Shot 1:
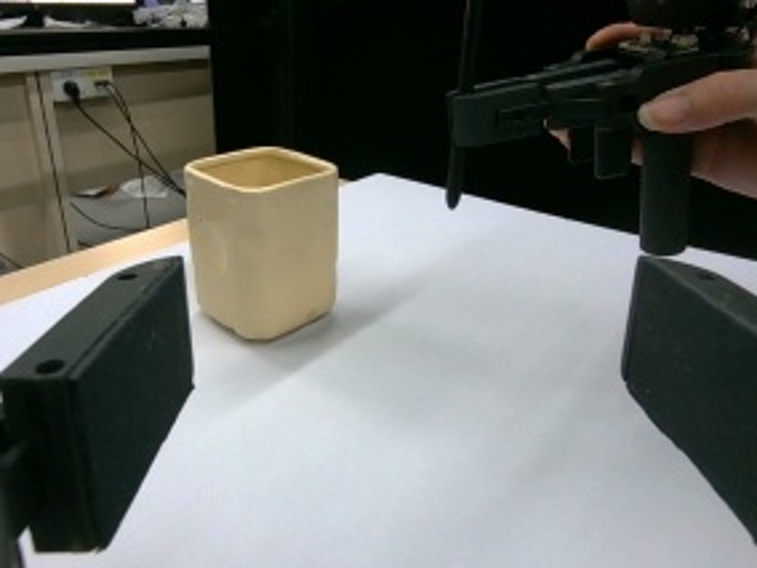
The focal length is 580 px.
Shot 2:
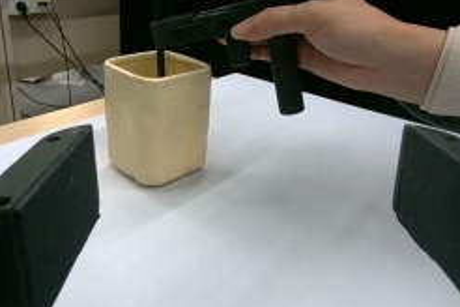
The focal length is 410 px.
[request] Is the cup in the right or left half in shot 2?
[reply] left
